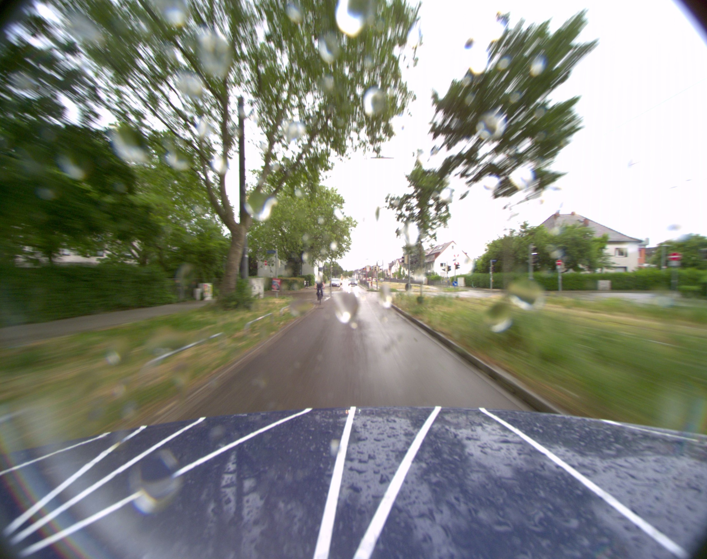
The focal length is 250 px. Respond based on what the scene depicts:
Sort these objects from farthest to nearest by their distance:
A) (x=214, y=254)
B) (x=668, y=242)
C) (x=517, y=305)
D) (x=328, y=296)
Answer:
(x=668, y=242) → (x=328, y=296) → (x=214, y=254) → (x=517, y=305)

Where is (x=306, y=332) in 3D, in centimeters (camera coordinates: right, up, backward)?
(-153, -172, -815)

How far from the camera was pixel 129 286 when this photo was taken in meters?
10.5

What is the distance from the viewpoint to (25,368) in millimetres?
4075

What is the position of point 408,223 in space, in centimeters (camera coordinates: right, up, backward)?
(245, 249, -1129)

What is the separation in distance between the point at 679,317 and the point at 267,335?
1419 cm

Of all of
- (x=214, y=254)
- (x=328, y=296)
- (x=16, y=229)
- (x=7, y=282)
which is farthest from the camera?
(x=328, y=296)

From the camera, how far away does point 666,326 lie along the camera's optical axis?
25.7 ft

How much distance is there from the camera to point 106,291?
938 cm

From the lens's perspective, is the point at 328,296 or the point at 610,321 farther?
the point at 328,296

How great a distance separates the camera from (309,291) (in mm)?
28657

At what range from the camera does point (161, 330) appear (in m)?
7.45

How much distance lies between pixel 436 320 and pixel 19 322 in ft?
38.7

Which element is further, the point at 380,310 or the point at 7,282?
the point at 380,310

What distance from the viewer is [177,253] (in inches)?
604

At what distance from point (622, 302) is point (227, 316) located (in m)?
17.9

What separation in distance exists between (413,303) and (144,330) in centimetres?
1001

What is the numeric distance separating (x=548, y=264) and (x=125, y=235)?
1462 inches

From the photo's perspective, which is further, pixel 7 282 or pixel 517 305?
pixel 517 305

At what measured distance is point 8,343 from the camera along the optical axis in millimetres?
5668

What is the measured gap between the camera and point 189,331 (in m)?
7.21

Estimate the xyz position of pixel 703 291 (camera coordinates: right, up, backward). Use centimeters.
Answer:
(1987, -69, -1427)

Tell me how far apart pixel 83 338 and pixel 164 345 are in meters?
2.32
